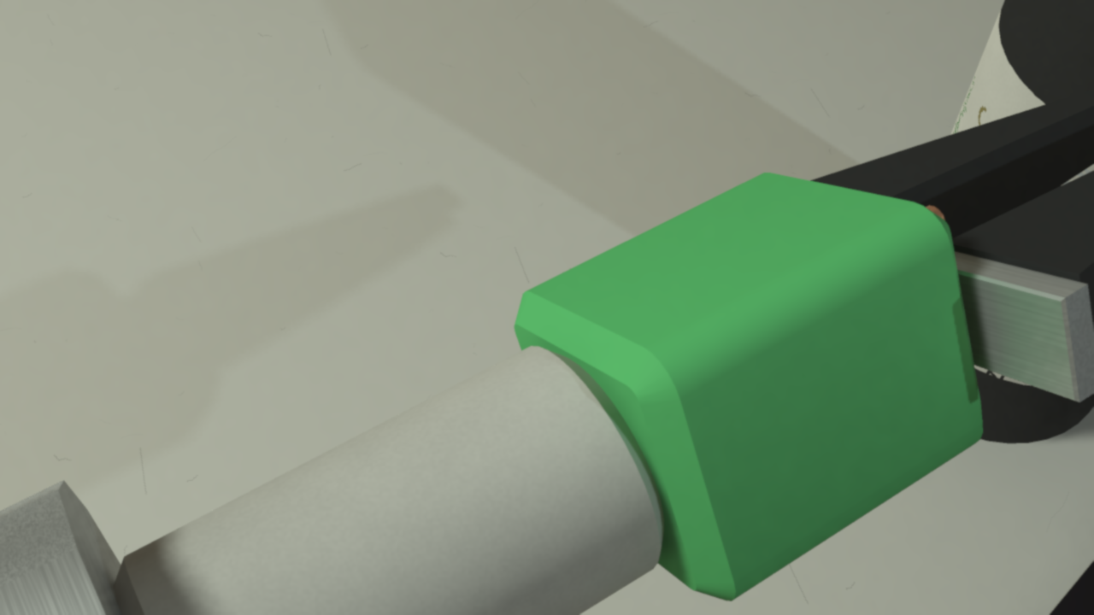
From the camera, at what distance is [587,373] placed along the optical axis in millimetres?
186

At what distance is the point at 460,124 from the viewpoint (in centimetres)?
53.7

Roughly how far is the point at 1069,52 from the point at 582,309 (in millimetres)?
190

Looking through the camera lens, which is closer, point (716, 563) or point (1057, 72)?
point (716, 563)

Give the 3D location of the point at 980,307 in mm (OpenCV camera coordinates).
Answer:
(73, 0, 196)

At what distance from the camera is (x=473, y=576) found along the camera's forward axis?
6.61 inches

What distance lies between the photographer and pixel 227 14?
1.909 ft

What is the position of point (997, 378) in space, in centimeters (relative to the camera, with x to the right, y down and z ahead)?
(15.9, 2.5, 40.9)

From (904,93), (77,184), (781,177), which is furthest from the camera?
(904,93)

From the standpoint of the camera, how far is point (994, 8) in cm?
58.7

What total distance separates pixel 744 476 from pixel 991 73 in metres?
0.22

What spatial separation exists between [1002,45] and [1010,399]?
0.14 metres

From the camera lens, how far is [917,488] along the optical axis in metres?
0.43

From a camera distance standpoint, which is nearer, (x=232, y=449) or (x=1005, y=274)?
(x=1005, y=274)

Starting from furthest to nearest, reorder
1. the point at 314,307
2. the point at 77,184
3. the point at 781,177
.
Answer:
the point at 77,184 → the point at 314,307 → the point at 781,177

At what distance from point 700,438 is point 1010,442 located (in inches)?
12.00

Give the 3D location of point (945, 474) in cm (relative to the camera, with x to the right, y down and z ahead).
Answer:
(14.8, 6.2, 43.0)

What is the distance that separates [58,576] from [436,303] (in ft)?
1.09

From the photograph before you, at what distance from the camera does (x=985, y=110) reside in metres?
0.35

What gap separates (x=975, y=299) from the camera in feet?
0.64

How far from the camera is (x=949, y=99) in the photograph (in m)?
0.55

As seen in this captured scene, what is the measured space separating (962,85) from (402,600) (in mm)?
470
